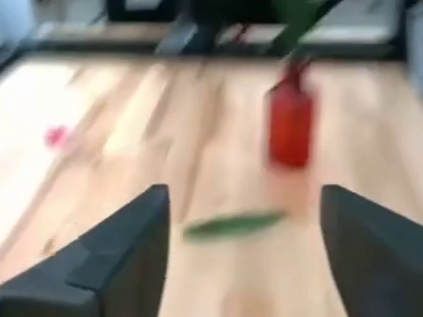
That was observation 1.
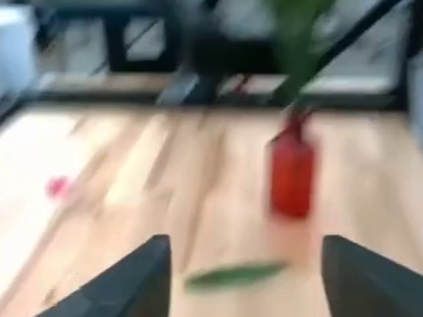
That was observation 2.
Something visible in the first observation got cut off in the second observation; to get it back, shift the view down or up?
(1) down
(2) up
(1)
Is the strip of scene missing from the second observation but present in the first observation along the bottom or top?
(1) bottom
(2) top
(1)
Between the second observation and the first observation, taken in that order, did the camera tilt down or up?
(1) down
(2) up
(1)
